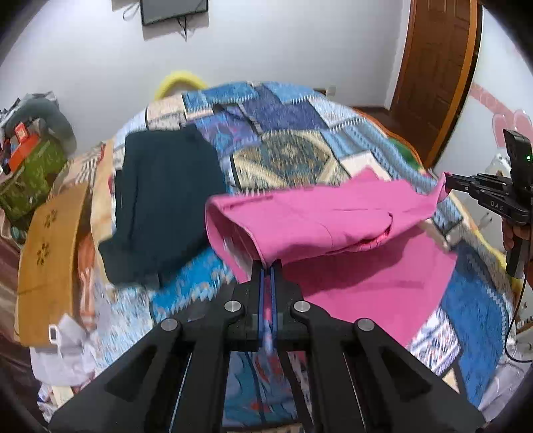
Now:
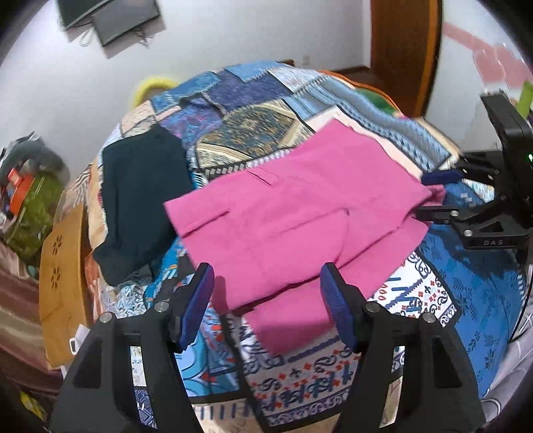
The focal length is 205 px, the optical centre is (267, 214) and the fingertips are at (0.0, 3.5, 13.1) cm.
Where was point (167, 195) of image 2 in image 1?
[197, 205]
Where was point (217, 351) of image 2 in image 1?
[269, 382]
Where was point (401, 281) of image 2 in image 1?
[427, 325]
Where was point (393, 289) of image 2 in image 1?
[422, 331]
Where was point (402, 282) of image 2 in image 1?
[428, 326]
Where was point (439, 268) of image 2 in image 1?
[451, 316]
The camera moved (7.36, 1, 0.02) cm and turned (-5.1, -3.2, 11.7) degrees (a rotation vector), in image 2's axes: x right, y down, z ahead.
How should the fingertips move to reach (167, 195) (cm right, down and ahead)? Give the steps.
In image 1: (197, 205)
Lens distortion: too large to triangulate
Depth ≈ 30.3 cm
Right of the camera ≈ -16.1 cm
Down from the camera ≈ -3.0 cm
From the fingertips = (right, down, depth) - fingertips = (-16.1, -3.0, 30.3) - (0.0, 3.5, 13.1) = (-16.1, -6.5, 17.2) cm
Between the fingers? no
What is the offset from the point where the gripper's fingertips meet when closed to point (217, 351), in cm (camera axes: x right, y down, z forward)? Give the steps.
In image 1: (269, 382)
Lens distortion: too large to triangulate
Depth ≈ 12.7 cm
Right of the camera ≈ -3.8 cm
Down from the camera ≈ 10.5 cm
From the fingertips = (right, down, depth) - fingertips = (-3.8, 10.5, 12.7) - (0.0, 3.5, 13.1) = (-3.8, 7.0, -0.4) cm
Between the fingers? no
